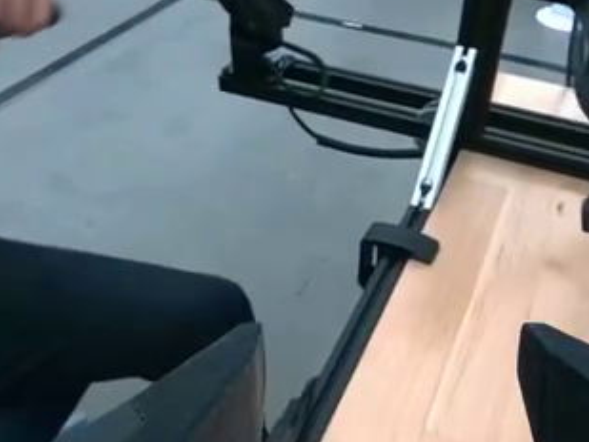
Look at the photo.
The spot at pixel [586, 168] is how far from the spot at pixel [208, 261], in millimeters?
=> They're about 1280mm apart.
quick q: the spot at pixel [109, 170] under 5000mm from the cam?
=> yes
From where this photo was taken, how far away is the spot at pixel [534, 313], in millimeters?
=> Estimated at 460mm.
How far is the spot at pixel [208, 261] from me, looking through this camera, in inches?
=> Depth: 68.6in.
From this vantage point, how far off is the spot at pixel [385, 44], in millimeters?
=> Approximately 2790mm.
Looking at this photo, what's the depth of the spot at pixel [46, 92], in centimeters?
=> The camera is 251.2cm from the spot at pixel [46, 92].
